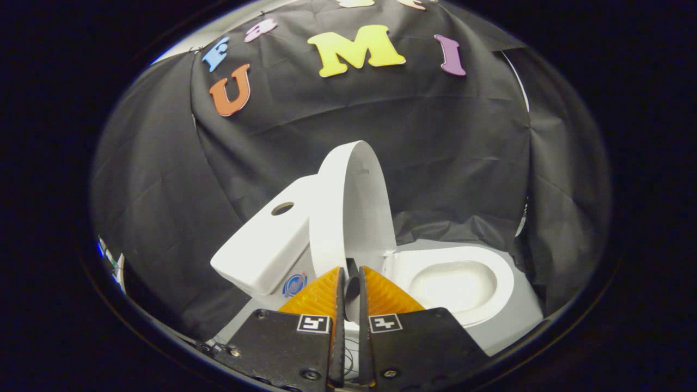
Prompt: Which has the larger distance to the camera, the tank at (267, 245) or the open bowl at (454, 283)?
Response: the open bowl

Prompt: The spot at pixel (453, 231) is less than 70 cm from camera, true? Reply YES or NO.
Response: NO

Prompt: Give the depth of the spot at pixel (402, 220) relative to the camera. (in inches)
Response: 44.6 in

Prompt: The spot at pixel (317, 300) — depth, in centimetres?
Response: 8.9 cm

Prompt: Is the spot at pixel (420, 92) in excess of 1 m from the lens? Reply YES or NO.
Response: NO

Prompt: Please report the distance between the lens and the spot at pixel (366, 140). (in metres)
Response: 0.827 m

